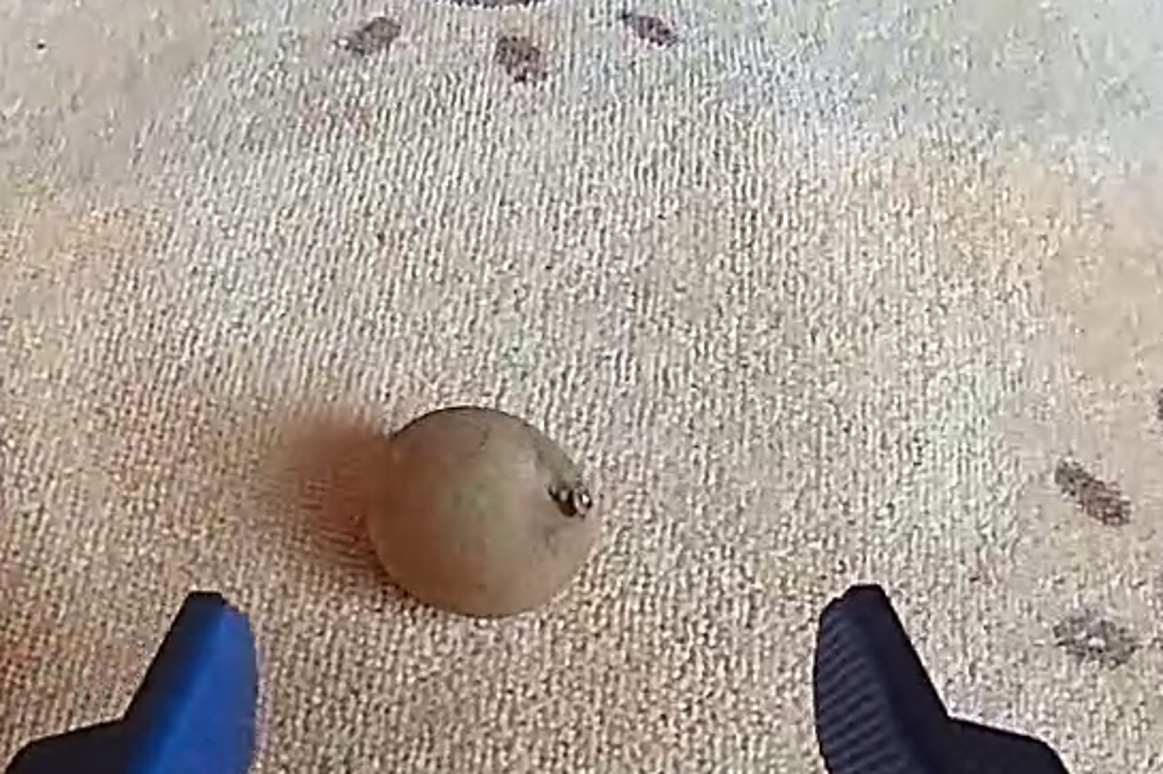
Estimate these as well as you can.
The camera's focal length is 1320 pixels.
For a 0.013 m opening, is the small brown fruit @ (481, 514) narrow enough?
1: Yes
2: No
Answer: 2
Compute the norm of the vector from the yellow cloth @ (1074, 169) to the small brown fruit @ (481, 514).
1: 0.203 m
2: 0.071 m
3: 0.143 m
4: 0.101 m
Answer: 3
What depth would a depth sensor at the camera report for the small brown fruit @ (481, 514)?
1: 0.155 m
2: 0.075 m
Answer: 1
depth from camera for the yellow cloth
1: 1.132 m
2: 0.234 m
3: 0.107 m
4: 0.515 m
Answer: 2
